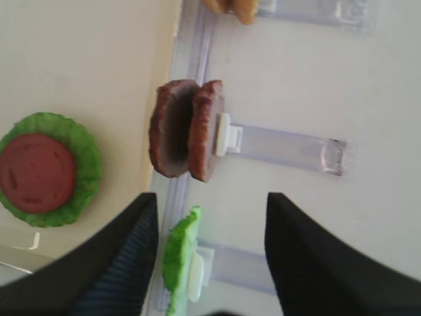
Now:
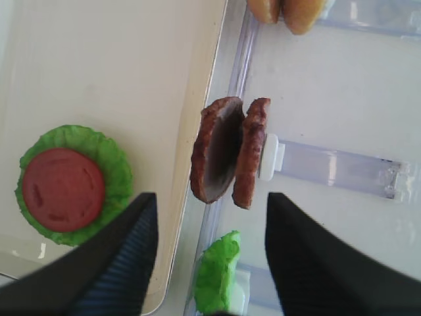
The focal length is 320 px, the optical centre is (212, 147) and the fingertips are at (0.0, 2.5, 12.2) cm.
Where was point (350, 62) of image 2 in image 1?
[296, 50]
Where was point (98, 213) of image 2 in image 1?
[70, 195]
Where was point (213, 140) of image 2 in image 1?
[168, 116]
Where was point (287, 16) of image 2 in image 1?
[233, 6]
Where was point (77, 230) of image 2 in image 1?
[50, 212]
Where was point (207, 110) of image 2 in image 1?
[161, 87]
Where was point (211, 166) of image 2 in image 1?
[168, 141]
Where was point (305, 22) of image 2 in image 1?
[248, 9]
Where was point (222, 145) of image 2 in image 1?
[179, 123]
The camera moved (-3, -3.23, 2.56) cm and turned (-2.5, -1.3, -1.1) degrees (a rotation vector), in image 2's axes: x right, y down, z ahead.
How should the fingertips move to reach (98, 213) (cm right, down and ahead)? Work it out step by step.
Match in image 1: (70, 195)
Lens distortion: small
With the camera's turn undone = (70, 195) rotated by (2.5, 1.3, 1.1) degrees = (79, 178)
Shift in y = 178 − 213 = -35 px
Pixels from centre = 178 − 147 = 31 px
Depth = (focal length × move down − pixels from centre × move ahead) ÷ shift = (320 × (-3.23) − 31 × 2.56) ÷ (-35) = (-1033.6 − 79.36) ÷ (-35) = -1112.96 ÷ (-35) = 31.8 cm
Right of the camera ≈ -11.2 cm
Down from the camera ≈ 6.4 cm
Offset = (right, down, depth) − fingertips = (-11.2, 6.4, 31.8) − (0.0, 2.5, 12.2) = (-11.2, 3.9, 19.6) cm
Would closing now pinch that exact spot? no
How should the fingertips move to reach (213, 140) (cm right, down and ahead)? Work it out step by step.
Match in image 1: (168, 116)
Lens distortion: small
With the camera's turn undone = (168, 116) rotated by (2.5, 1.3, 1.1) degrees = (176, 101)
Shift in y = 101 − 140 = -39 px
Pixels from centre = 101 − 147 = -46 px
Depth = (focal length × move down − pixels from centre × move ahead) ÷ shift = (320 × (-3.23) − (-46) × 2.56) ÷ (-39) = (-1033.6 − (-117.76)) ÷ (-39) = -915.84 ÷ (-39) = 23.5 cm
Right of the camera = (x − centre x) × depth ÷ focal length = (213 − 212) × 23.5 ÷ 320 = 0.1 cm
Down from the camera = (y − centre y) × depth ÷ focal length = (140 − 147) × 23.5 ÷ 320 = -0.5 cm
Offset = (right, down, depth) − fingertips = (0.1, -0.5, 23.5) − (0.0, 2.5, 12.2) = (0.1, -3.0, 11.3) cm
Would closing now pinch that exact spot? no
